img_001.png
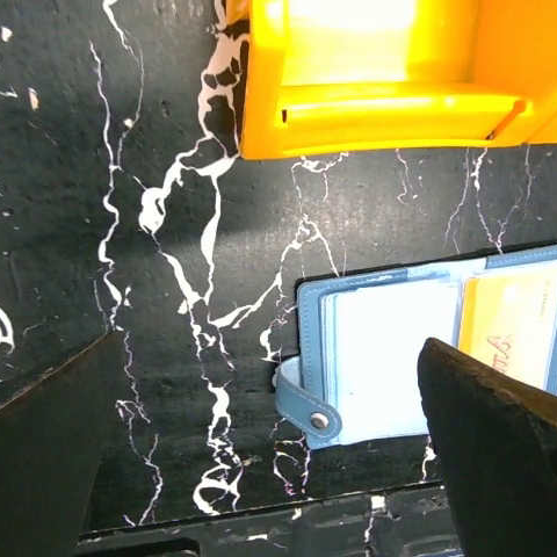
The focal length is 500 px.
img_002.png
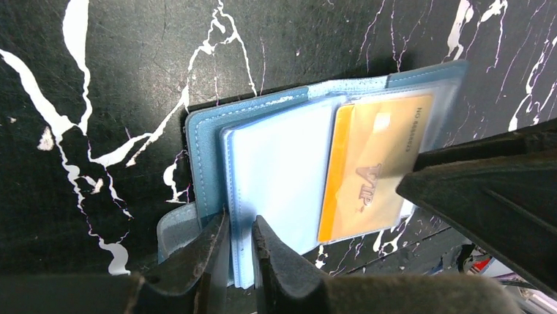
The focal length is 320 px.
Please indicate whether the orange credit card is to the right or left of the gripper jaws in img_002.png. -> right
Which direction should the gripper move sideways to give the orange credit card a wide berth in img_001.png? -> left
